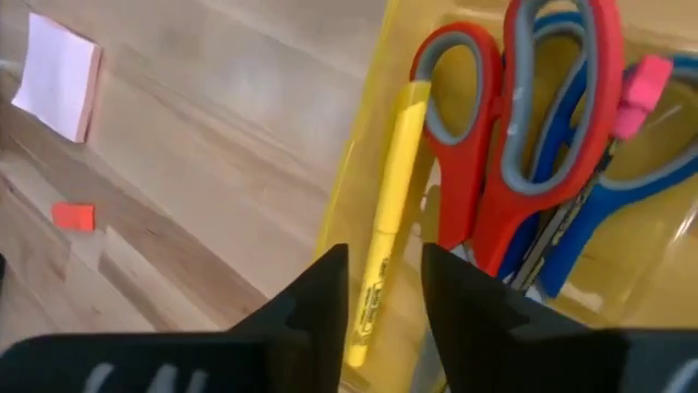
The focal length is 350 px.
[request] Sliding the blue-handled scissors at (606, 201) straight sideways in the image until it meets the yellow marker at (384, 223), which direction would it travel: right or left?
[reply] left
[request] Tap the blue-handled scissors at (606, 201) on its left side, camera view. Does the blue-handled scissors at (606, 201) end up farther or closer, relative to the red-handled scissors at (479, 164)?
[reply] farther
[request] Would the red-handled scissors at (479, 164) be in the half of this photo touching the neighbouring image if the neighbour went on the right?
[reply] yes
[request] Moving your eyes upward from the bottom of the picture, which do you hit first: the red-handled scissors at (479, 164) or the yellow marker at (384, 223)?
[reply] the yellow marker
